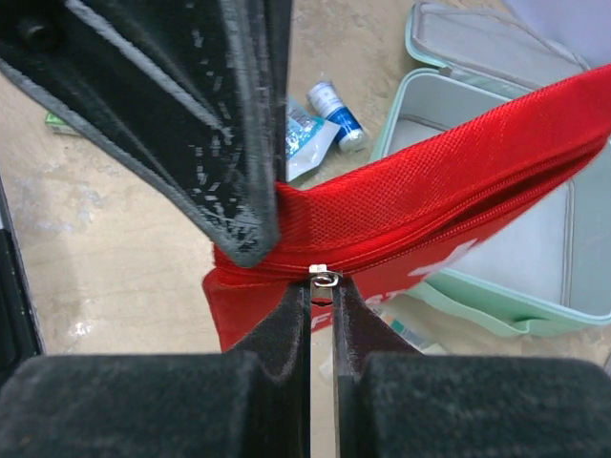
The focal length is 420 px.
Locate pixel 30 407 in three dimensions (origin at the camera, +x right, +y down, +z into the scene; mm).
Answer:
(-21, 14, 33)

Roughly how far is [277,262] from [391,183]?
0.131 feet

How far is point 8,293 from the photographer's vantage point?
1.261ft

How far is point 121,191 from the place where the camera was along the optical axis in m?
0.440

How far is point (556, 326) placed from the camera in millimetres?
369

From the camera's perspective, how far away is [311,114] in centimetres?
49.8

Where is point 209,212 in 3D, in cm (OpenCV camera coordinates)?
(-2.4, -0.4, 10.6)

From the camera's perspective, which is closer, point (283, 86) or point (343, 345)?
point (343, 345)

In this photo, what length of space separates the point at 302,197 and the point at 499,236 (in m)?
0.404

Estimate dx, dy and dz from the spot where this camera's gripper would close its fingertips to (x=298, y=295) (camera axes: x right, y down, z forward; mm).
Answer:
(-8, 1, -34)

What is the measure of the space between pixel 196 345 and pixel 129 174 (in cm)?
19.7

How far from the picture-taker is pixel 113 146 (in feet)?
0.337

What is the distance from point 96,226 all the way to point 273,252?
36.5cm

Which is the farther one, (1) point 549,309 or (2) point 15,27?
(1) point 549,309

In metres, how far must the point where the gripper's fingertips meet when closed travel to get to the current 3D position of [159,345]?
0.287

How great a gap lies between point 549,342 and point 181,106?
45.2cm

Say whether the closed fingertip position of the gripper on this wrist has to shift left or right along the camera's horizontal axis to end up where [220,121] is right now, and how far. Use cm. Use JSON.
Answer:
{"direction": "left", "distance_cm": 2.6}

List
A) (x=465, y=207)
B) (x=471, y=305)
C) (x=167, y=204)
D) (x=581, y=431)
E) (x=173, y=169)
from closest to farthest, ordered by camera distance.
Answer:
(x=581, y=431)
(x=173, y=169)
(x=465, y=207)
(x=471, y=305)
(x=167, y=204)

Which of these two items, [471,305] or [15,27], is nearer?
[15,27]

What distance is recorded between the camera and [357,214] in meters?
0.119

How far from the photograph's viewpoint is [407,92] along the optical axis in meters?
0.446

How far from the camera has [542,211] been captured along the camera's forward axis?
1.542ft

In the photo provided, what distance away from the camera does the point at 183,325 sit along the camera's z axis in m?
0.392

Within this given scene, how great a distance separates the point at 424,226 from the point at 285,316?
54mm

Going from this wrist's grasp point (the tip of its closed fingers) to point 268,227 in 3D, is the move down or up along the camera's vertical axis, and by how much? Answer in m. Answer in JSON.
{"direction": "up", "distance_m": 0.018}

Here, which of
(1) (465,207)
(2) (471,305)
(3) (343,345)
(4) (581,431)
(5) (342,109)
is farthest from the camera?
(5) (342,109)

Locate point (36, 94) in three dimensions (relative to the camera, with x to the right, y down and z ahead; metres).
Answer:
(-0.061, -0.030, 0.096)
